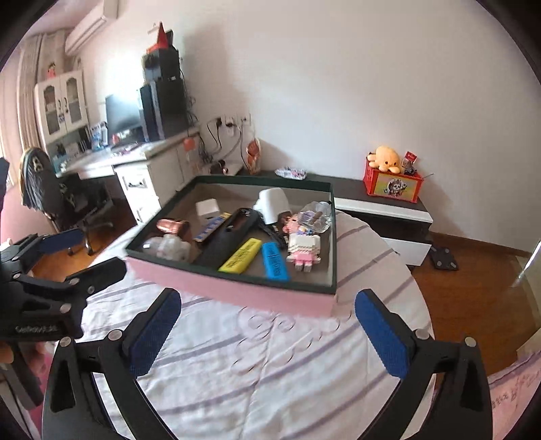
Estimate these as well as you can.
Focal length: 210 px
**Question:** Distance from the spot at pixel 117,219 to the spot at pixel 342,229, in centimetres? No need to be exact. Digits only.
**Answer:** 213

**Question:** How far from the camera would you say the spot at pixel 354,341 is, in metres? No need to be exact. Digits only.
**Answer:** 0.19

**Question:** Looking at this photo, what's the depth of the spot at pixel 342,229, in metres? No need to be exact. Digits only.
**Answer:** 0.34

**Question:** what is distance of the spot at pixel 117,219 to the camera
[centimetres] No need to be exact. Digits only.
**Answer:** 171

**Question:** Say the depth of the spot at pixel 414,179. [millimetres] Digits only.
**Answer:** 912

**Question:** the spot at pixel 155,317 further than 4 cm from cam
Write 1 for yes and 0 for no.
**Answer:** 1

